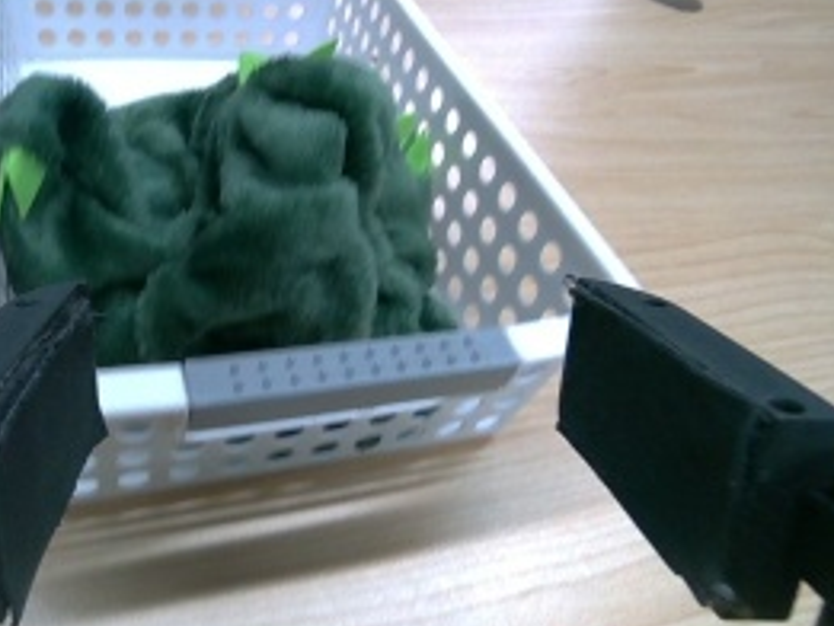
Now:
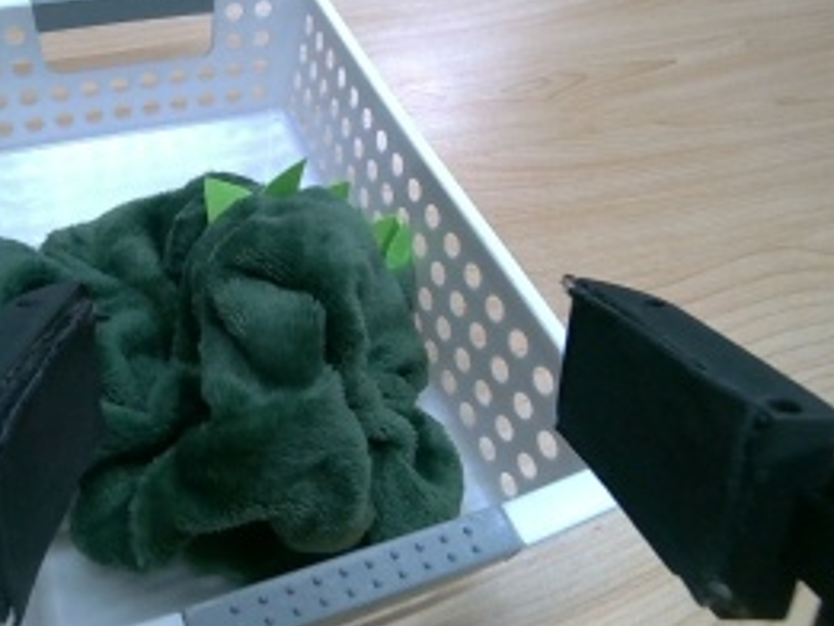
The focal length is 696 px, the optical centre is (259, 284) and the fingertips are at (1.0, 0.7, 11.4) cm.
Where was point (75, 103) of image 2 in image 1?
[117, 22]
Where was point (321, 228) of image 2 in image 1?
[349, 65]
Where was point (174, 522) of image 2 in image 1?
[180, 307]
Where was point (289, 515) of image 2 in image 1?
[295, 311]
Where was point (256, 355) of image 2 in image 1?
[276, 162]
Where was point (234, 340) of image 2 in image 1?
[256, 153]
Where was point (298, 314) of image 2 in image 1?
[321, 126]
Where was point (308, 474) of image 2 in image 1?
[317, 270]
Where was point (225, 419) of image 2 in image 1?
[241, 209]
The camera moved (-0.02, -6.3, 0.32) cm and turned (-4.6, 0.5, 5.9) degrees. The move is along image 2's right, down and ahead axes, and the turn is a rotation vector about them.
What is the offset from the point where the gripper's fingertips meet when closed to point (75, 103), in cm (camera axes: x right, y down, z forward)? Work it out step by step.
Same point in image 1: (117, 22)
Lens distortion: small
Corrected for the turn = (117, 22) rotated by (4.6, -0.5, -5.9) degrees = (76, -27)
Disparity in y = -27 − 103 = -130 px
Pixels from centre = -27 − 284 = -311 px
Depth = (focal length × move down − pixels from centre × move ahead) ÷ disparity = (696 × (-6.3) − (-311) × 0.32) ÷ (-130) = (-4384.8 − (-99.52)) ÷ (-130) = -4285.28 ÷ (-130) = 33.0 cm
Right of the camera = (x − centre x) × depth ÷ focal length = (75 − 259) × 33.0 ÷ 696 = -8.7 cm
Down from the camera = (y − centre y) × depth ÷ focal length = (103 − 284) × 33.0 ÷ 696 = -8.6 cm
From the fingertips = (right, down, depth) − fingertips = (-8.7, -8.6, 33.0) − (1.0, 0.7, 11.4) = (-9.7, -9.3, 21.6) cm
Between the fingers? no
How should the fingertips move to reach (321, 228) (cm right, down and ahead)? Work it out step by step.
Same point in image 1: (349, 65)
Lens distortion: small
Corrected for the turn = (349, 65) rotated by (4.6, -0.5, -5.9) degrees = (319, -6)
Disparity in y = -6 − 228 = -234 px
Pixels from centre = -6 − 284 = -290 px
Depth = (focal length × move down − pixels from centre × move ahead) ÷ disparity = (696 × (-6.3) − (-290) × 0.32) ÷ (-234) = (-4384.8 − (-92.8)) ÷ (-234) = -4292 ÷ (-234) = 18.3 cm
Right of the camera = (x − centre x) × depth ÷ focal length = (321 − 259) × 18.3 ÷ 696 = 1.6 cm
Down from the camera = (y − centre y) × depth ÷ focal length = (228 − 284) × 18.3 ÷ 696 = -1.5 cm
From the fingertips = (right, down, depth) − fingertips = (1.6, -1.5, 18.3) − (1.0, 0.7, 11.4) = (0.6, -2.2, 6.9) cm
Between the fingers? no
